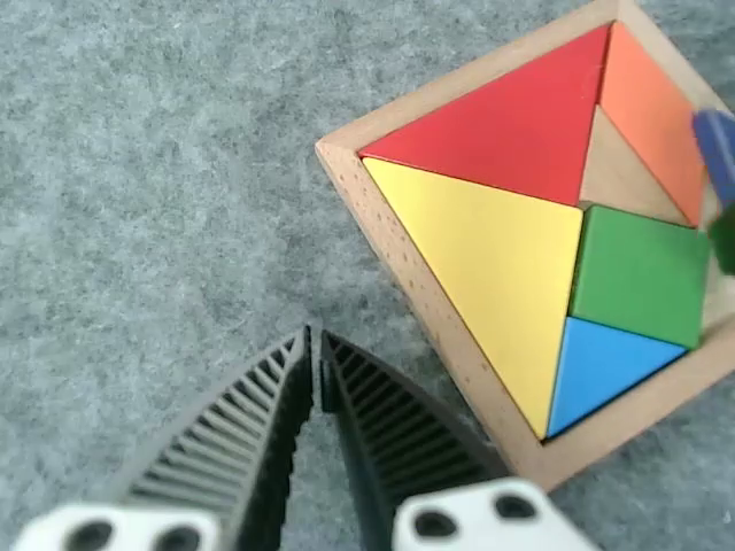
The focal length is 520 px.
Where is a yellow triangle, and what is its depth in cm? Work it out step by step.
Position in the image: (498, 247)
Edges: (450, 300), (581, 217)
Size in pixels = sqrt((581 - 450)^2 + (300 - 217)^2) = 155 px
Actual size: about 4.7 cm
Depth = focal length * actual size / size in pixels = 520 * 4.7 / 155 = 15.8 cm
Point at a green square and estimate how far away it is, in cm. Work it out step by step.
Position in the image: (641, 266)
Edges: (578, 261), (704, 291)
Size in pixels = sqrt((704 - 578)^2 + (291 - 261)^2) = 130 px
Actual size: about 3.6 cm
Depth = focal length * actual size / size in pixels = 520 * 3.6 / 130 = 14.4 cm
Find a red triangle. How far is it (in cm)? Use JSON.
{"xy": [513, 134], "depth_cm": 16.3}
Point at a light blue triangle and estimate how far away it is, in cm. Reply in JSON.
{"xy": [603, 361], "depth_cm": 14.5}
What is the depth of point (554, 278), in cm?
15.1
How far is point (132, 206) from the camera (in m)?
0.168
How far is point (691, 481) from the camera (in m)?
0.144
